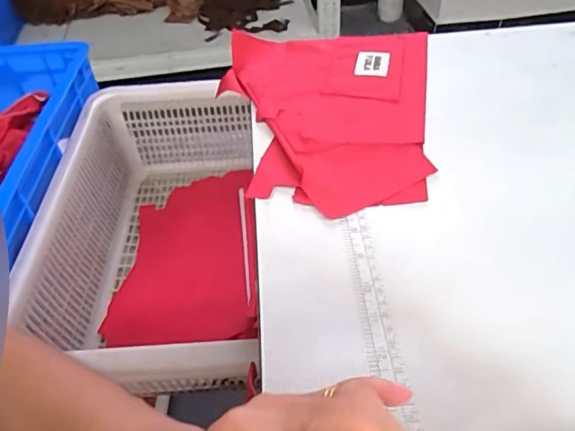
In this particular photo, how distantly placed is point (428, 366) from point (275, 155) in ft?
0.745

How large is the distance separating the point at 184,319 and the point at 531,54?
491 mm

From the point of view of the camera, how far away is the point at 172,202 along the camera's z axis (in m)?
0.763

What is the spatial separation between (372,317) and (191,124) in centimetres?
53.1

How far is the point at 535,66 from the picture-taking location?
0.543 metres

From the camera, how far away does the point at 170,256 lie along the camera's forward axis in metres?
0.679

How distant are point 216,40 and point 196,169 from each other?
3.589 feet

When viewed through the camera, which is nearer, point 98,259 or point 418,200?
point 418,200

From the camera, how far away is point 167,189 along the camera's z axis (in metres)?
0.781

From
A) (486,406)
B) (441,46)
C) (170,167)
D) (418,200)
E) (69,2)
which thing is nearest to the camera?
(486,406)

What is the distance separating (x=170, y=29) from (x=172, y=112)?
1254 millimetres

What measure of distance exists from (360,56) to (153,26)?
1.536m

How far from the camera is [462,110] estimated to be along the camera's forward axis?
0.537 meters

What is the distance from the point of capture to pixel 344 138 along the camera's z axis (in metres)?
0.457

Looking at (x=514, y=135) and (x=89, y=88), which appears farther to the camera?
(x=89, y=88)

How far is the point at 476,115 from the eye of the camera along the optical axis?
0.534 meters

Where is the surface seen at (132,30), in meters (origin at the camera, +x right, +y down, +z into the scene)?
(-0.585, -0.696, 1.893)

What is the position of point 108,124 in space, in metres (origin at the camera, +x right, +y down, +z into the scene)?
(-0.269, -0.137, 0.756)

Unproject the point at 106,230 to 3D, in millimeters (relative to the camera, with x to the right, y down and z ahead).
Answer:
(-246, 21, 685)

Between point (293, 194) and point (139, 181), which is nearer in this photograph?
point (293, 194)

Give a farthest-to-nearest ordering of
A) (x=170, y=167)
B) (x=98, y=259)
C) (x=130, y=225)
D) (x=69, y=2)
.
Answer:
(x=69, y=2) → (x=170, y=167) → (x=130, y=225) → (x=98, y=259)

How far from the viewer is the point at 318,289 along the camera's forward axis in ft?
1.161

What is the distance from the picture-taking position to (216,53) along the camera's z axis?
66.59 inches
